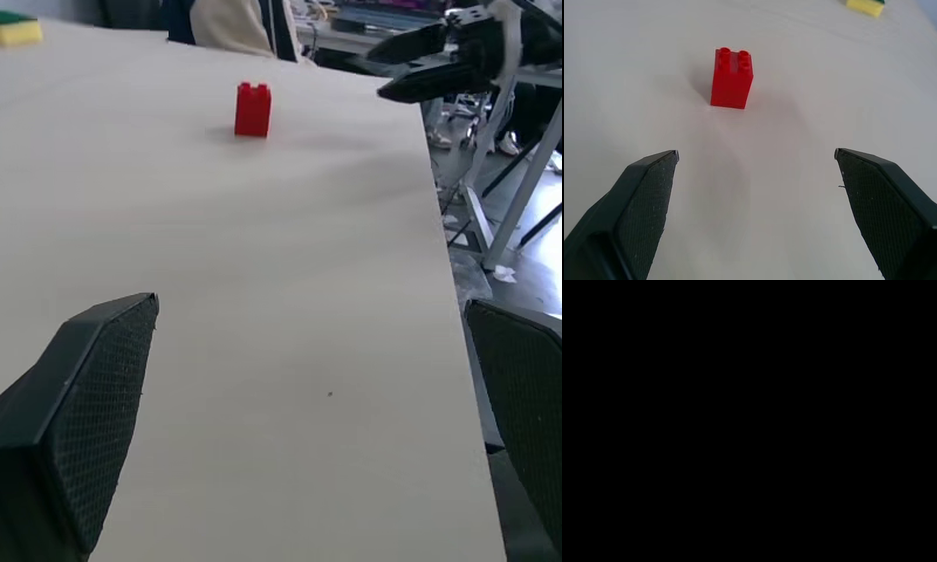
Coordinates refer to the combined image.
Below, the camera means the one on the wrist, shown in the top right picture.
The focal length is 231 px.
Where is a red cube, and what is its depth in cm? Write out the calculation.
Pixel: (732, 78)
Opposite edges: (730, 107), (735, 51)
Size in the image = sqrt((735 - 730)^2 + (107 - 51)^2) = 56 px
Real size ≈ 4.8 cm
Distance = focal length * real size / size in the image = 231 * 4.8 / 56 = 19.8 cm
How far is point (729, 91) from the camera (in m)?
0.195
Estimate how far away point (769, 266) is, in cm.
12.2
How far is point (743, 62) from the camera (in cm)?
18.7
